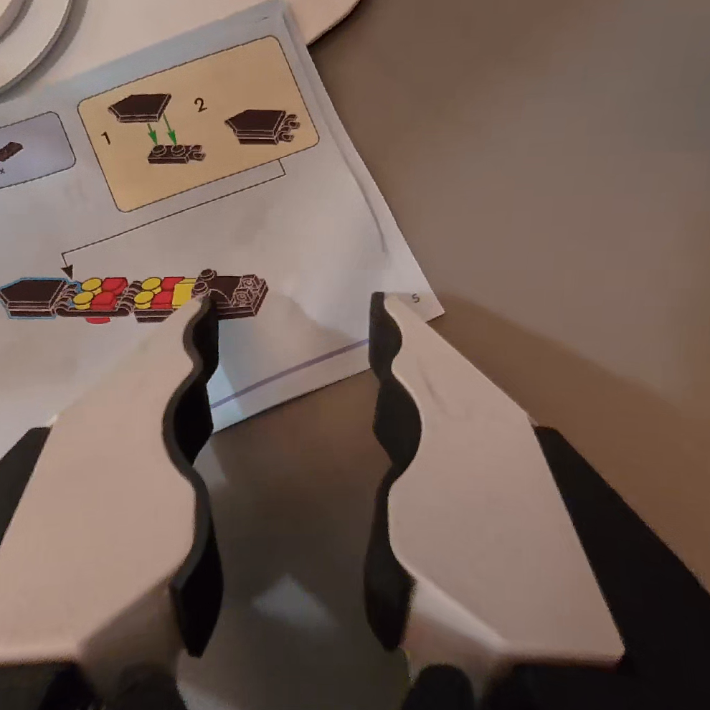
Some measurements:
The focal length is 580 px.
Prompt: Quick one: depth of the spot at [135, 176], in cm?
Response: 15.4

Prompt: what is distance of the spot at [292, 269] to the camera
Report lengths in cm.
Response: 15.4

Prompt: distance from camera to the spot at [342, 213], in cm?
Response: 15.9

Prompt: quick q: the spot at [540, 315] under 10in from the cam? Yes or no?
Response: yes

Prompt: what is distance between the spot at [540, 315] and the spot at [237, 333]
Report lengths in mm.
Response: 80

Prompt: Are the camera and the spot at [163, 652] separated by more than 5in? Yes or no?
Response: no

